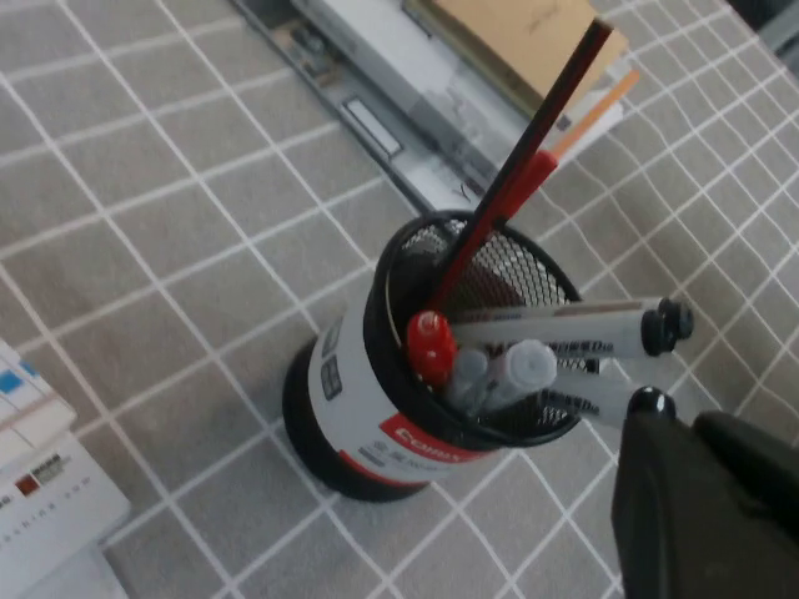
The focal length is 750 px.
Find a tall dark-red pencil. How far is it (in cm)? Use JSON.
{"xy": [531, 150], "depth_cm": 24.3}
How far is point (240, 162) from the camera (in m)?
0.365
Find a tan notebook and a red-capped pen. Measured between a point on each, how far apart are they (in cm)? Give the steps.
Tan notebook: pixel (499, 38), depth ≈ 45.2 cm
Red-capped pen: pixel (427, 346), depth ≈ 22.8 cm
Offset in the image plane ≈ 18.1 cm
Depth offset = 45.2 - 22.8 = 22.4 cm
Distance = sqrt(offset in the image plane^2 + depth offset^2) = sqrt(18.1^2 + 22.4^2) = 28.8 cm
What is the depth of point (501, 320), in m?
0.278
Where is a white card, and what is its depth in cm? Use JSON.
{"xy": [38, 493], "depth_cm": 25.9}
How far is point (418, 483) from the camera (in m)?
0.290
